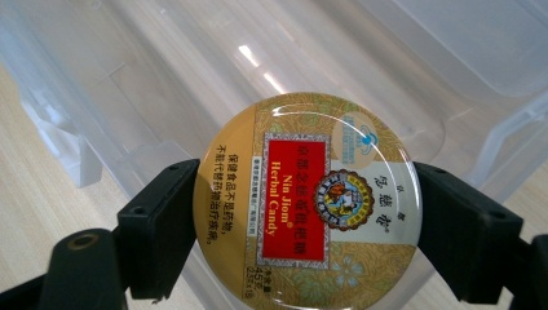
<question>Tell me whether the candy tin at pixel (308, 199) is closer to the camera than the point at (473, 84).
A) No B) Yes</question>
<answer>B</answer>
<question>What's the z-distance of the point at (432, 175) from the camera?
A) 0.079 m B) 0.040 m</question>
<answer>A</answer>
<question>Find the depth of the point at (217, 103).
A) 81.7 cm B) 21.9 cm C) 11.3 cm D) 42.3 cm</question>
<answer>B</answer>
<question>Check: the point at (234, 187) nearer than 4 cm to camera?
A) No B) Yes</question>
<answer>A</answer>
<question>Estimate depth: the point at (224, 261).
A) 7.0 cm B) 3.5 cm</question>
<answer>A</answer>
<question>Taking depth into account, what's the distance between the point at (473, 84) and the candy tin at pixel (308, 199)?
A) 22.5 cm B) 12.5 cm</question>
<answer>A</answer>
